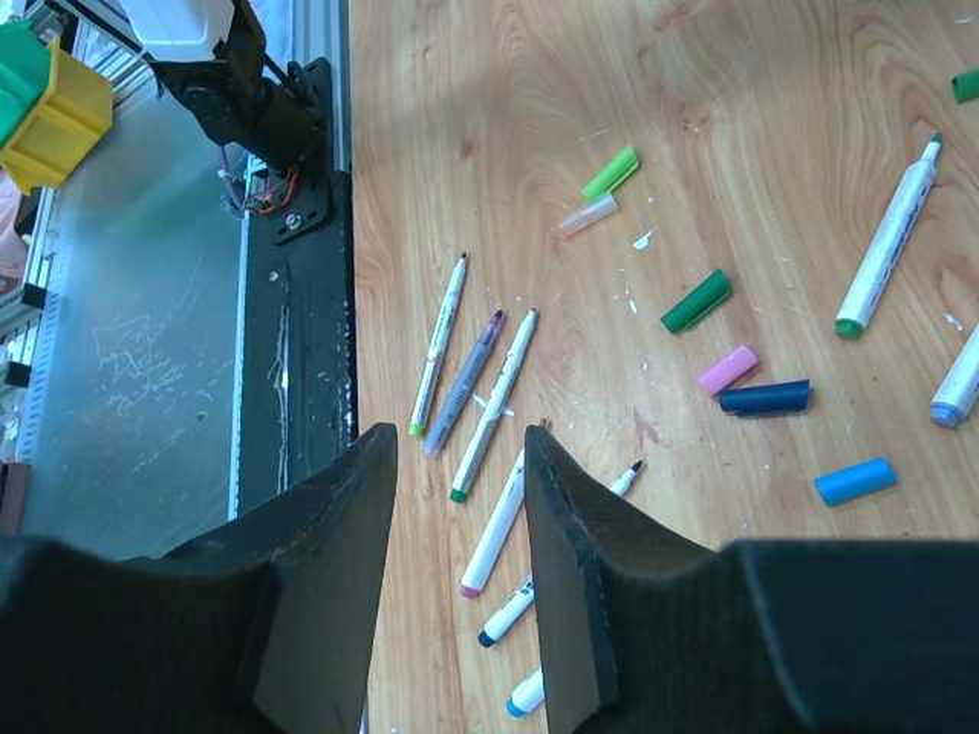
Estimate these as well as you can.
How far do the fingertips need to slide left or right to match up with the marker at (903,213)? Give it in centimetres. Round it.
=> Just about 21 cm to the right.
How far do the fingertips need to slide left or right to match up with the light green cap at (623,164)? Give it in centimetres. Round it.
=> Just about 9 cm to the right.
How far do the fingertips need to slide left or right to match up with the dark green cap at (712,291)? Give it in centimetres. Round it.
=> Just about 13 cm to the right.
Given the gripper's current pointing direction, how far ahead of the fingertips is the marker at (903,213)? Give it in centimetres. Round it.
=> 16 cm forward.
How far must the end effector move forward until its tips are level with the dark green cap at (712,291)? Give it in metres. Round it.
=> Something like 0.16 m.
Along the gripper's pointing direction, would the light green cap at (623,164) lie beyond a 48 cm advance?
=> No.
